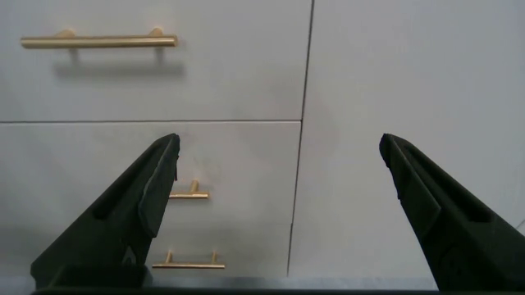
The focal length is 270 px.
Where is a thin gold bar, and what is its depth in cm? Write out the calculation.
Location: (64, 40)
Edge pixels: (20, 40), (176, 37)
Span in the image = √((176 - 20)² + (40 - 37)²) = 156 px
True span ≈ 13.3 cm
Distance from the camera = focal length × true span / span in the image = 270 × 13.3 / 156 = 23.0 cm
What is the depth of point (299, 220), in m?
0.48
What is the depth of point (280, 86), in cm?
29.9
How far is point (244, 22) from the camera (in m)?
0.25
